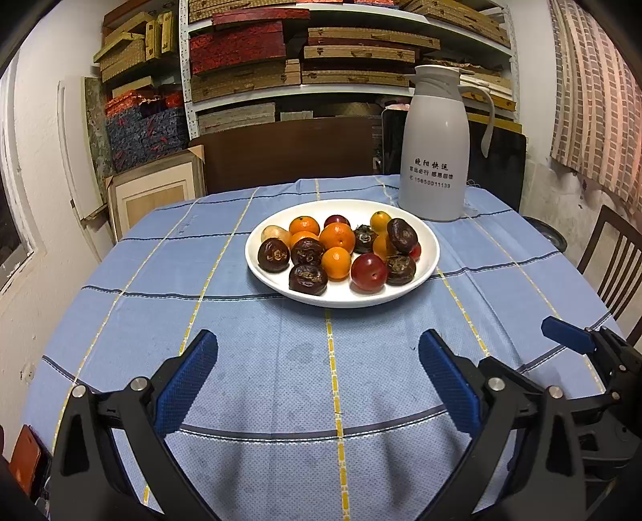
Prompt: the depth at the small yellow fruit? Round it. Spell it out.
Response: Thirty-five centimetres.

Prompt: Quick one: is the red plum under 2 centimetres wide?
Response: No.

